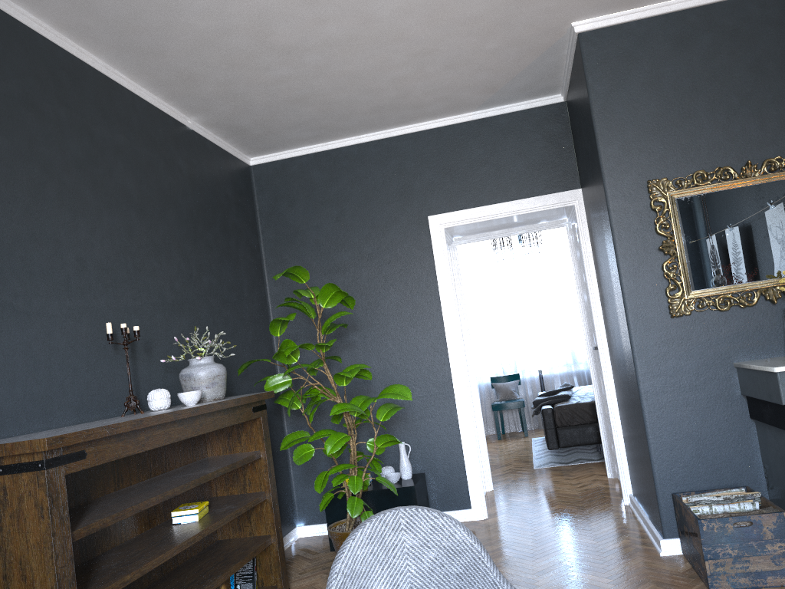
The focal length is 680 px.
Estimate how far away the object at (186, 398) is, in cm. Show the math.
Endpoints: (147, 399), (200, 399)
True size: about 25.5 cm
Size in the image = 200 - 147 = 53 px
Depth = focal length * true size / size in the image = 680 * 25.5 / 53 = 327.2 cm
